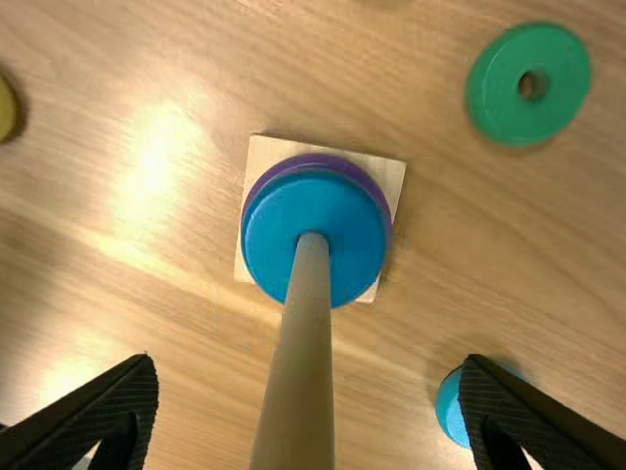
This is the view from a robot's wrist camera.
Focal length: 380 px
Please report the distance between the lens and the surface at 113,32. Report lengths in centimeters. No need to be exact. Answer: 20
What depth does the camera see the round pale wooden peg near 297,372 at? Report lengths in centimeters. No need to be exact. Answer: 8
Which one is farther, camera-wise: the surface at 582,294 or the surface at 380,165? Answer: surface at 582,294
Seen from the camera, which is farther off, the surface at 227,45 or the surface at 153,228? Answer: surface at 153,228
